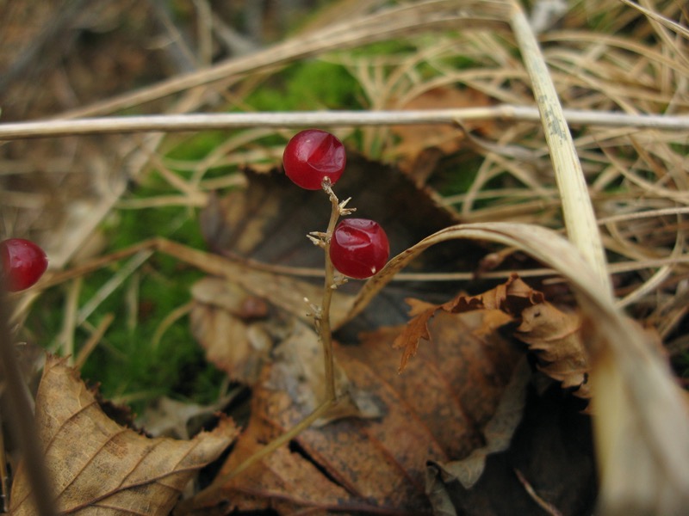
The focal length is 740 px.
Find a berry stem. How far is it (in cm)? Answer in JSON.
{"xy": [323, 340], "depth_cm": 7.7}
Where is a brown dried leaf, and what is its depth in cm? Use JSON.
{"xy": [462, 303], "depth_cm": 8.1}
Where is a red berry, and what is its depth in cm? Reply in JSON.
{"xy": [313, 158], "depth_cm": 7.5}
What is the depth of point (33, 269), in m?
0.082
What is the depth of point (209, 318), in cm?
10.8
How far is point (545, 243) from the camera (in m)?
0.063
